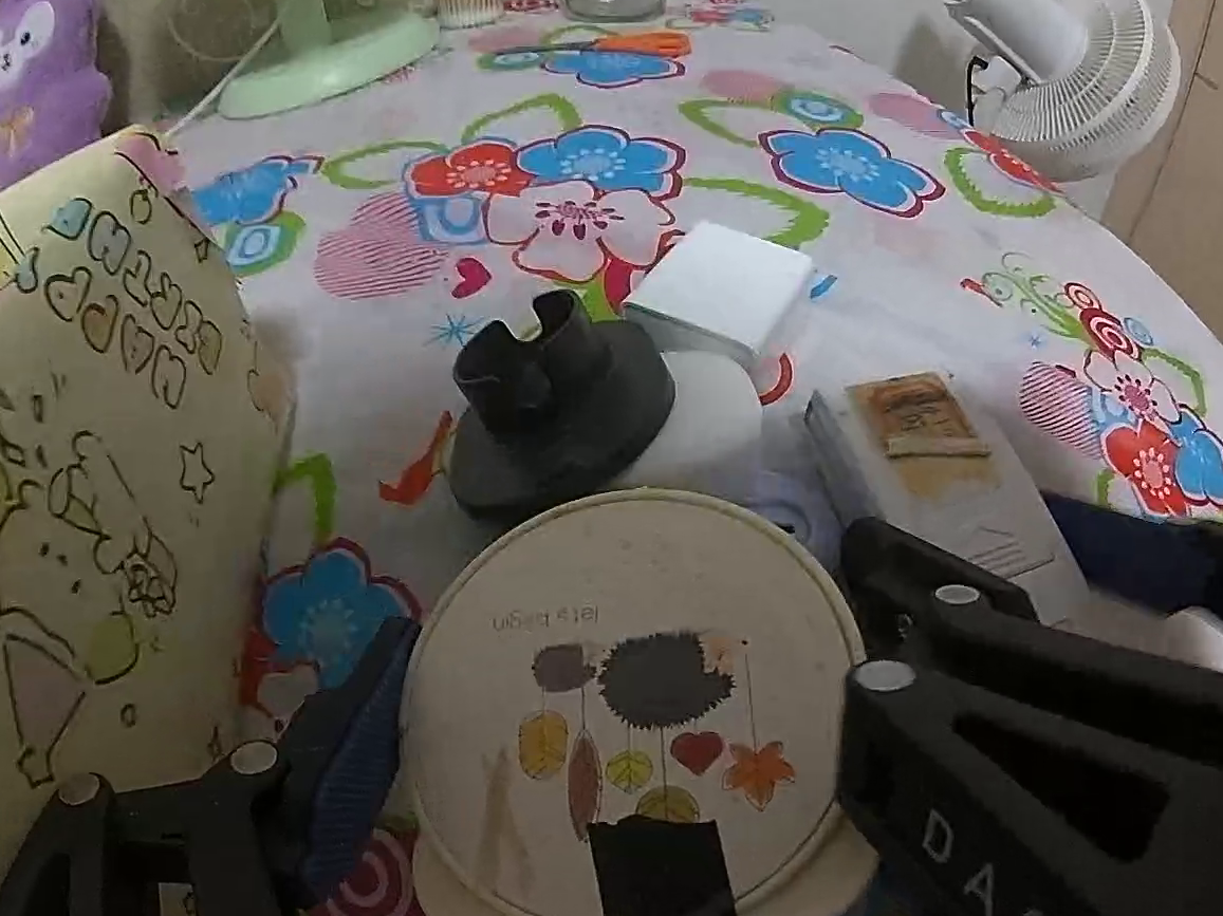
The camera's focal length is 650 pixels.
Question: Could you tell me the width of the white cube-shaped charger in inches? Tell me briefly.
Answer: Somewhere near 1.6 in.

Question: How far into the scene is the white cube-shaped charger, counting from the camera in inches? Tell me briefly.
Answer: That's 6.4 in.

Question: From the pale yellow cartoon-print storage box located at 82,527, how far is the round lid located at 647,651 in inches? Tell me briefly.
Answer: Looks like 3.6 in.

